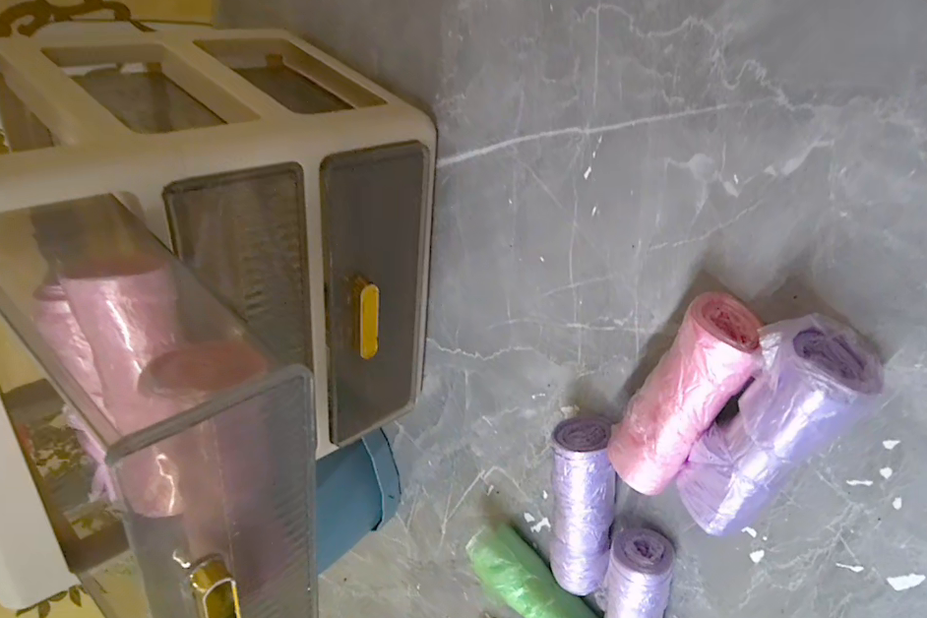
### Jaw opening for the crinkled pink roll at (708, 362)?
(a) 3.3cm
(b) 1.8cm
a

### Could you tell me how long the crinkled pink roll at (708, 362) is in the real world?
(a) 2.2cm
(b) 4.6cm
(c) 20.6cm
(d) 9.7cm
d

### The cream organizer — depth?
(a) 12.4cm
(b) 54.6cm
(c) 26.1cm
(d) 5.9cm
c

